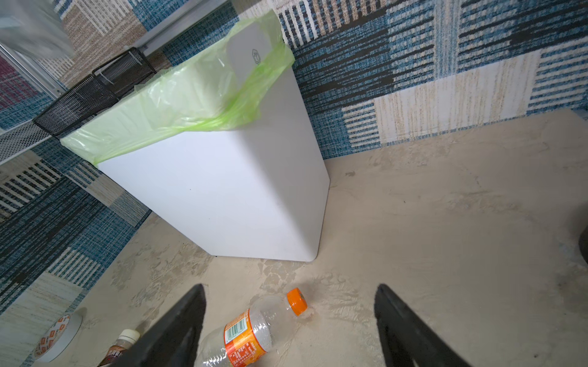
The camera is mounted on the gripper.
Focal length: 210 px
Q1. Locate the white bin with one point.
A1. column 223, row 196

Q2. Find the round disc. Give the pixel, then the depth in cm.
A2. column 54, row 336, 48.8 centimeters

